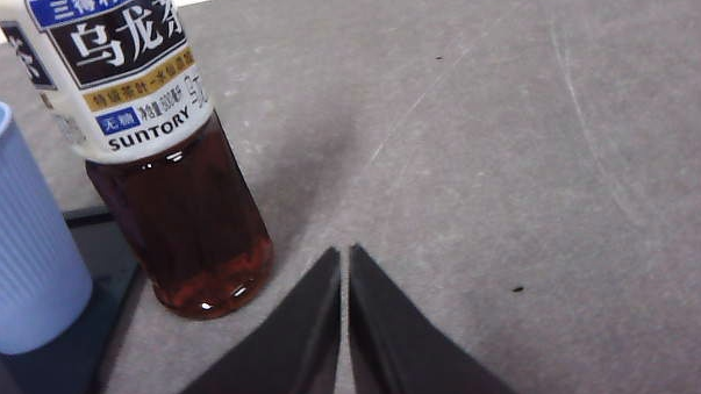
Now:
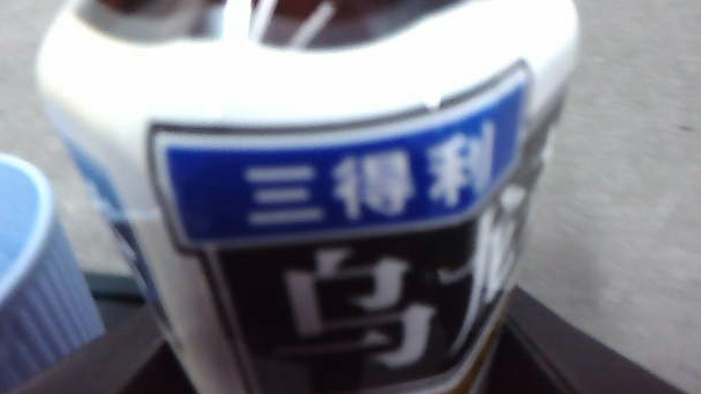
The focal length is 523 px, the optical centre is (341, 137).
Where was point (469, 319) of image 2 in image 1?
on the gripper
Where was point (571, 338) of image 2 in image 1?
on the gripper
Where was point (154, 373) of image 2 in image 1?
on the gripper
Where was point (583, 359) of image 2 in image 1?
on the gripper
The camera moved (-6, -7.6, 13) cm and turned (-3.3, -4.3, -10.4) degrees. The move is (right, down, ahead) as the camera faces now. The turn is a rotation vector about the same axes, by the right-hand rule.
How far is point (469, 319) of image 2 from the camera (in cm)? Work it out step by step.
In image 1: it moves with the camera, so can't triangulate
Depth ≈ 7.8 cm
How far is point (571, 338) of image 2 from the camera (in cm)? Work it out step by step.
In image 1: it moves with the camera, so can't triangulate
Depth ≈ 8.1 cm
